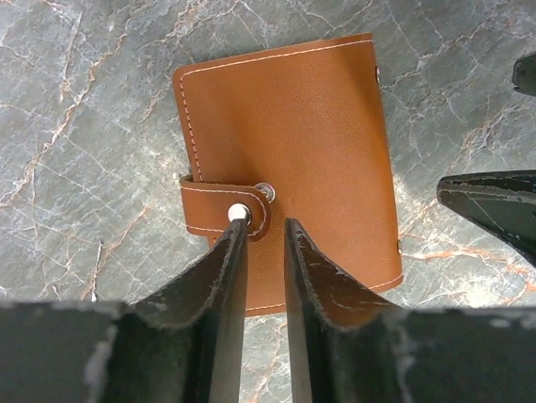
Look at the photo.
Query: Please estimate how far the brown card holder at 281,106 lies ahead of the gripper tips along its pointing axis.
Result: 1.4 inches forward.
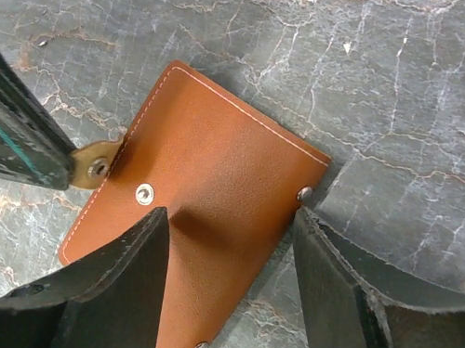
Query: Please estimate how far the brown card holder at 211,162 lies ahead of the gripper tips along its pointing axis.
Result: 0.8 inches forward.
